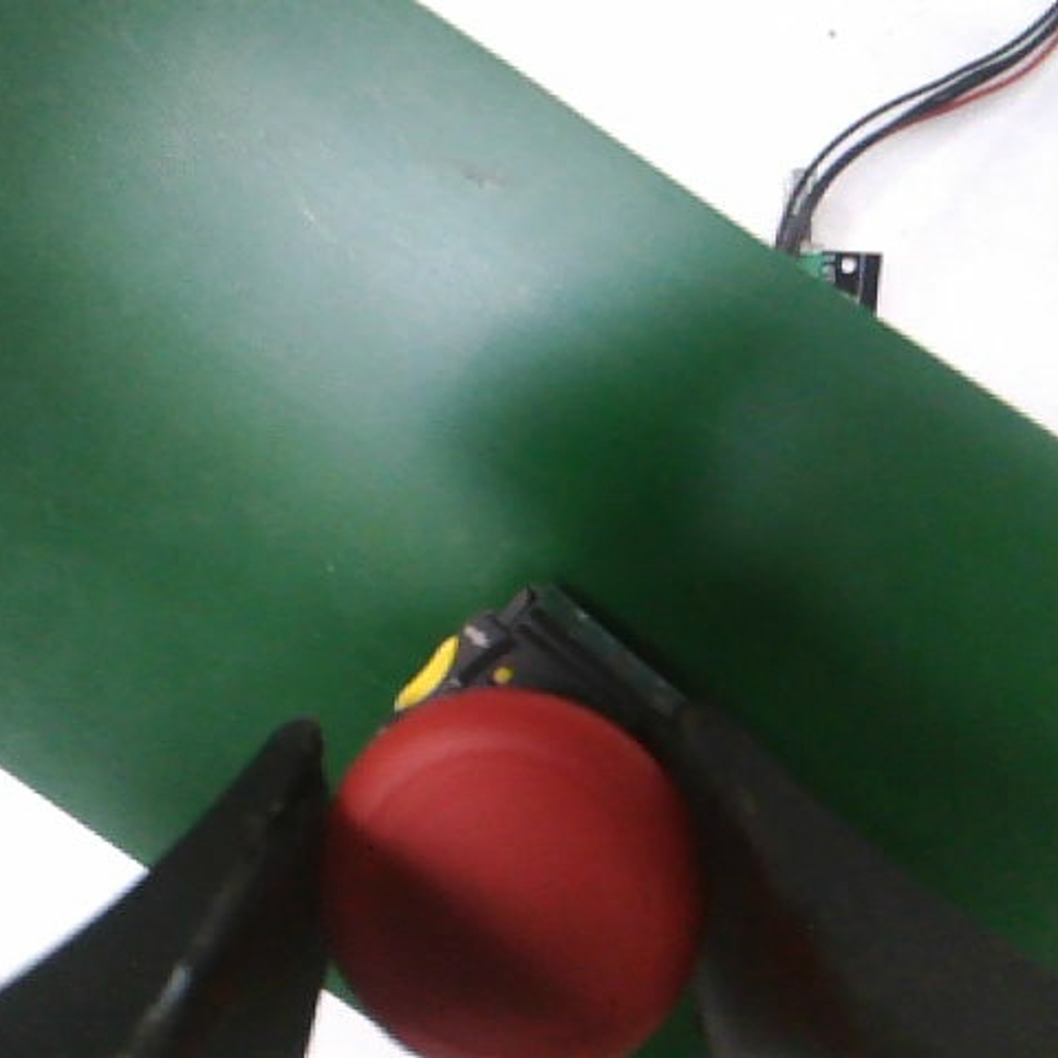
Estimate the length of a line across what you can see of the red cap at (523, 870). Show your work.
Physical size: about 3.3 cm
Edge pixels: (327, 870), (695, 870)
Size in the image = 695 - 327 = 368 px
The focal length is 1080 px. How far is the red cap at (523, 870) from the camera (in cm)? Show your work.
Depth = focal length * physical size / size in the image = 1080 * 3.3 / 368 = 9.7 cm
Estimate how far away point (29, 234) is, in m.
0.186
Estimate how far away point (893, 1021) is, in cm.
6.2
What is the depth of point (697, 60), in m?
0.235
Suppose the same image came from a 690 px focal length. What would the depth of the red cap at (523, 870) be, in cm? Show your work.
Depth = focal length * physical size / size in the image = 690 * 3.3 / 368 = 6.2 cm
